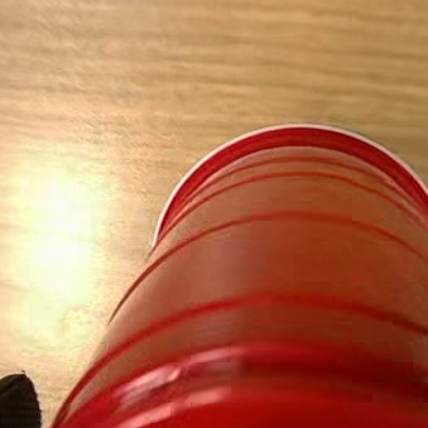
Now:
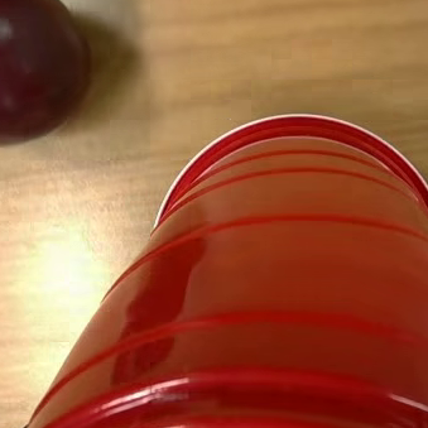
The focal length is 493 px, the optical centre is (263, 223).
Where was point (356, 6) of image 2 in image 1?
out of view
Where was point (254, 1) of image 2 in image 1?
out of view
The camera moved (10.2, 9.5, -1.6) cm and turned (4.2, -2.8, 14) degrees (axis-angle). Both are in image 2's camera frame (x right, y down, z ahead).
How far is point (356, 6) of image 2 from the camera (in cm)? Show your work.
Same point in image 1: out of view, so can't triangulate
Depth ~ 16.5 cm
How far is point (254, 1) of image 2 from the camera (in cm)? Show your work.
Same point in image 1: out of view, so can't triangulate
Depth ~ 16.7 cm
